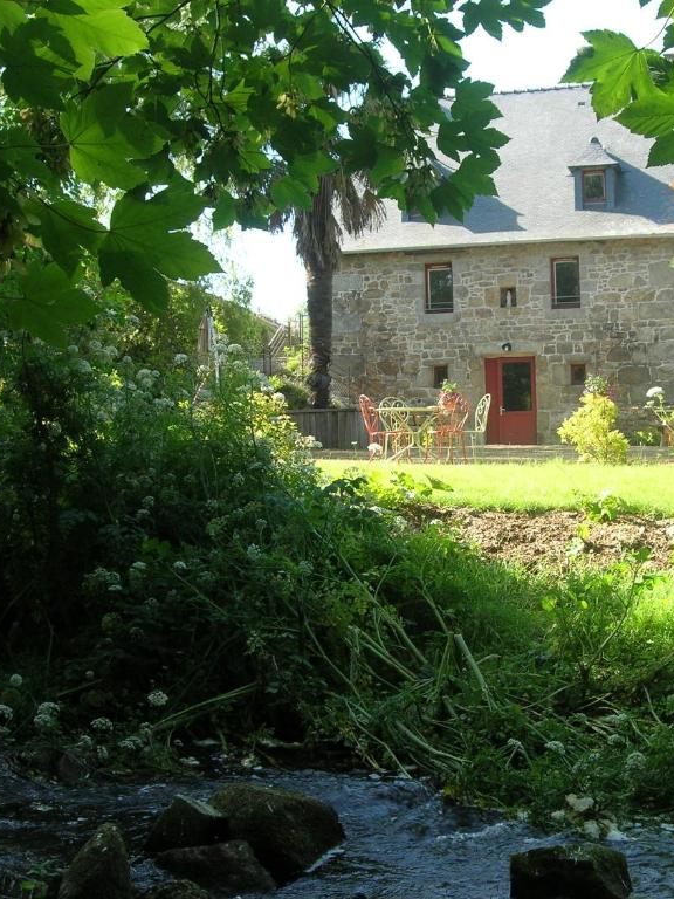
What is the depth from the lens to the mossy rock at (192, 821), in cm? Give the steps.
Edge pixels: (145, 838), (228, 825)
Physical size across the view ~ 29.2 cm
Size in pixels = sqrt((228 - 145)**2 + (838 - 825)**2) = 84 px
Focal length ~ 1080 px
Depth = focal length * physical size / size in pixels = 1080 * 29.2 / 84 = 375.4 cm
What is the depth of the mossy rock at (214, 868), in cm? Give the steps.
Edge pixels: (154, 858), (275, 887)
Physical size across the view ~ 40.8 cm
Size in pixels = sqrt((275 - 154)**2 + (887 - 858)**2) = 124 px
Depth = focal length * physical size / size in pixels = 1080 * 40.8 / 124 = 355.4 cm
